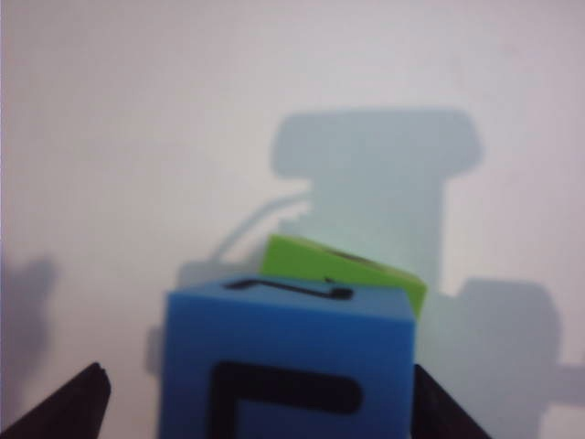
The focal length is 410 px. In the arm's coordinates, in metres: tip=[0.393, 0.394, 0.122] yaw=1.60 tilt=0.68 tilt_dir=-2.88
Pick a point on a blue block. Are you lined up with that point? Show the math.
Blue block: at (284, 367)
Going straight down, the gripper lands at: (258, 380)
Offset right in the picture ≈ 0.009 m
Offset up in the picture ≈ 0.006 m
Picture right, in the arm's axes = (cos(yaw), sin(yaw)) = (cos(1.60), sin(1.60)) = (-0.029, 1.000)
Picture up, in the arm's axes = (-sin(yaw), cos(yaw)) = (-1.000, -0.029)
Move = offset right · picture right + offset up · picture up = 0.009 · (-0.029, 1.000) + 0.006 · (-1.000, -0.029) = (-0.006, 0.009) m
New position = tip + move = (0.393, 0.394) + (-0.006, 0.009) = (0.387, 0.403) m
Distance to move = √((-0.006)² + 0.009²) = 0.011 m
Lined up (within 0.02 m)? 0.011 < 0.02, so yes
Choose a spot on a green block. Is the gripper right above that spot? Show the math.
Green block: at (347, 269)
Going straight down, the gripper lands at: (258, 380)
Offset right in the picture ≈ 0.018 m
Offset up in the picture ≈ 0.025 m
Picture right, in the arm's axes = (cos(yaw), sin(yaw)) = (cos(1.60), sin(1.60)) = (-0.029, 1.000)
Picture up, in the arm's axes = (-sin(yaw), cos(yaw)) = (-1.000, -0.029)
Move = offset right · picture right + offset up · picture up = 0.018 · (-0.029, 1.000) + 0.025 · (-1.000, -0.029) = (-0.026, 0.017) m
New position = tip + move = (0.393, 0.394) + (-0.026, 0.017) = (0.367, 0.411) m
Distance to move = √((-0.026)² + 0.017²) = 0.031 m
Lined up (within 0.02 m)? 0.031 ≥ 0.02, so no
